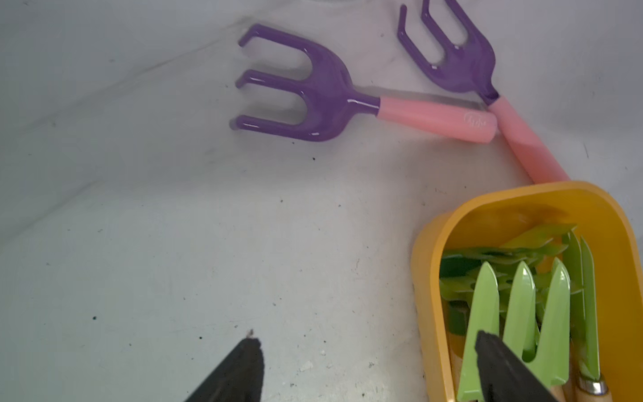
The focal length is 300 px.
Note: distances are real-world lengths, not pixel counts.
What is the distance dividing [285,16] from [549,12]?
257 mm

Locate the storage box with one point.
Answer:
(534, 189)

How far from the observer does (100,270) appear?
215 millimetres

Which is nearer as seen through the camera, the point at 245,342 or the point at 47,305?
the point at 245,342

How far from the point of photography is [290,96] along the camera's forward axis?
22.9 cm

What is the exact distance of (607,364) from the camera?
0.667 ft

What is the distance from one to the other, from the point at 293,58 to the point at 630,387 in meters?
0.33

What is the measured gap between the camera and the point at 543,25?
0.26 m

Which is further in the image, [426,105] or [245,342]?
[426,105]

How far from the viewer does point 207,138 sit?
22.3cm

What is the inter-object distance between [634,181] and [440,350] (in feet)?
0.92

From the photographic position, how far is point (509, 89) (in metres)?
0.25

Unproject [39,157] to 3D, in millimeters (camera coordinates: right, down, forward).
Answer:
(-175, -27, 213)

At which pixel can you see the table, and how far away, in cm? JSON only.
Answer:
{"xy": [104, 234], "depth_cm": 21.6}

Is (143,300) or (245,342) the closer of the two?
(245,342)

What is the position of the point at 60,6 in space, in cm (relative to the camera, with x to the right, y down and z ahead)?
(-17.1, -12.2, 21.6)

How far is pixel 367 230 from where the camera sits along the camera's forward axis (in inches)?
9.14

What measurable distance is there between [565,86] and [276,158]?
0.28 meters

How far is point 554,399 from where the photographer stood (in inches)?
2.52
